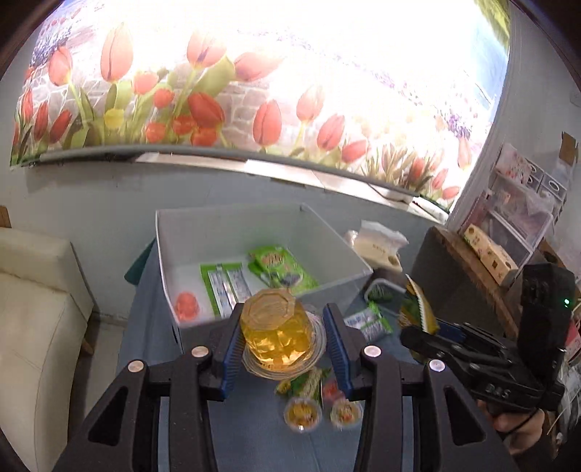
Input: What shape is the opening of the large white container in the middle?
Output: Roughly rectangular
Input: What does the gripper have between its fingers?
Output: A clear cup with amber contents
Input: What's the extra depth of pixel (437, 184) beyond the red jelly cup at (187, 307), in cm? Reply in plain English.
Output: Pixel (437, 184) sits 32.8 cm further back.
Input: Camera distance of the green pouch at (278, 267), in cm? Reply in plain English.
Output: Roughly 40.5 cm from the viewpoint.
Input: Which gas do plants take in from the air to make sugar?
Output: Carbon dioxide
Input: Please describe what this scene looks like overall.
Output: An open white container with a few packets inside sits on a dark grey surface, with small round cups and other packets scattered beside it. Behind it is a light panel printed with red and orange tulips. Black gripper parts reach in from the bottom of the view.
